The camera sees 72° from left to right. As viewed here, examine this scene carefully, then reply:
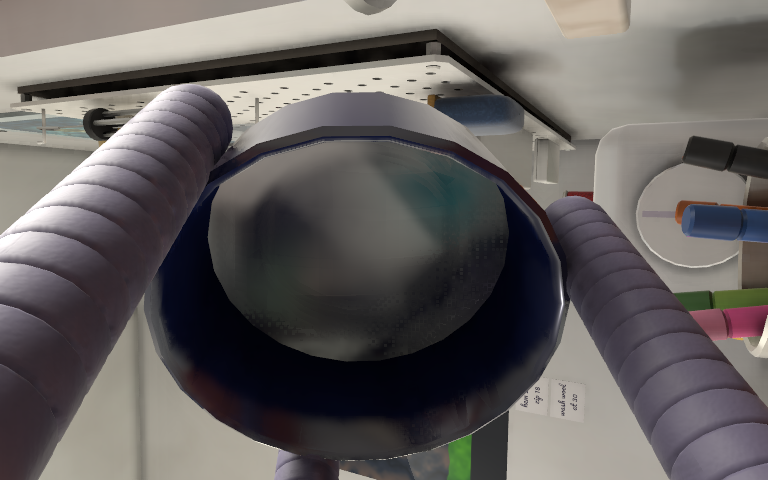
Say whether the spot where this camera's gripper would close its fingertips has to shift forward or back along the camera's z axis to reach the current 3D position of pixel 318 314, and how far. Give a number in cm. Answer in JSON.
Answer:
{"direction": "forward", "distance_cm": 2.0}

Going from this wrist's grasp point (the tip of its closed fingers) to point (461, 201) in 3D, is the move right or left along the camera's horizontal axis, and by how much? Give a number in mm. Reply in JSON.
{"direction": "right", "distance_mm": 26}

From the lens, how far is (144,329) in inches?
69.02

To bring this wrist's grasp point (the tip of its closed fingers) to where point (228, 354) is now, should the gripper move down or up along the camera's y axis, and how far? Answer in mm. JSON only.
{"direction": "down", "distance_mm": 26}

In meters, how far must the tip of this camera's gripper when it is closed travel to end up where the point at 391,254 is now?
0.013

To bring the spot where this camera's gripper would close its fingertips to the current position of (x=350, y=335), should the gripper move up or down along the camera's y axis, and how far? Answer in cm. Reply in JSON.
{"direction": "down", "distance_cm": 2.6}

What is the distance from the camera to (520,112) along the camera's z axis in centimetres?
48.3

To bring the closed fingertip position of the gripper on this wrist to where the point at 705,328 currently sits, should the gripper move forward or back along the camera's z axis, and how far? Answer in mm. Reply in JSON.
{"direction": "forward", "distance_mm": 88}

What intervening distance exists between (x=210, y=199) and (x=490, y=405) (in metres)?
0.086

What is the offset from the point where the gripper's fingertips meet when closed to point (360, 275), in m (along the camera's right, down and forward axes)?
(-0.001, 0.007, 0.014)

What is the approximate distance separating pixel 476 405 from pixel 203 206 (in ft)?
0.275

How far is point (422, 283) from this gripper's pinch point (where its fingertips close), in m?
0.025

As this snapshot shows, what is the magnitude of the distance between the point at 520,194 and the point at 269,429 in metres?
0.087

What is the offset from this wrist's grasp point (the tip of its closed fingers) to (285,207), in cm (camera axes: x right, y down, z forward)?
(-2.1, -1.3, 0.1)

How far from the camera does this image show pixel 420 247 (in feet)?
0.493

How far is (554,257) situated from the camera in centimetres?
10.9

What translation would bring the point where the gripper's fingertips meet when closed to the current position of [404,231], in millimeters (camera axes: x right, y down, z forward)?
(11, -6, 7)

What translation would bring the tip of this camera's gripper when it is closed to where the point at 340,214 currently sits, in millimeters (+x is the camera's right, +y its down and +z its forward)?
(-6, -11, 3)

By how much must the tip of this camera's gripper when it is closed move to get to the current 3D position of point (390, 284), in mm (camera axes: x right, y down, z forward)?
(7, 9, 16)

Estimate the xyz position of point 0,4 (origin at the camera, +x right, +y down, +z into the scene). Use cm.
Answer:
(-35.8, -22.0, 49.6)
